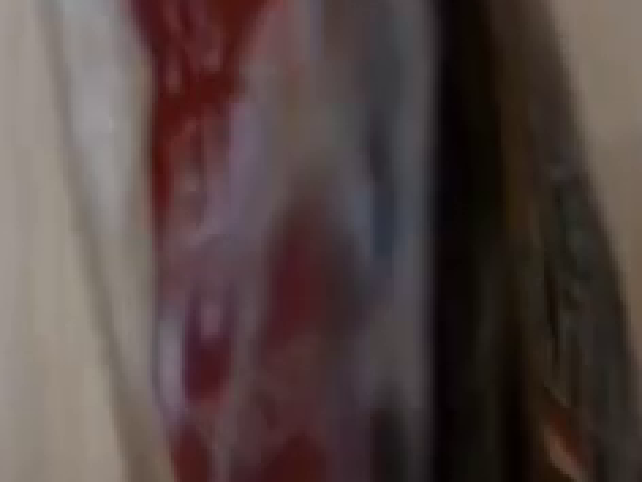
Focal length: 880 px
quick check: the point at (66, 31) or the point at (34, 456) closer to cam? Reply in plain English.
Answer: In the depth comparison of the point at (66, 31) and the point at (34, 456), the closer one is the point at (34, 456).
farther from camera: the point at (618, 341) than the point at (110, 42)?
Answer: no
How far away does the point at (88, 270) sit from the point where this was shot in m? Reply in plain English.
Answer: The point at (88, 270) lies at roughly 0.344 m from the camera.
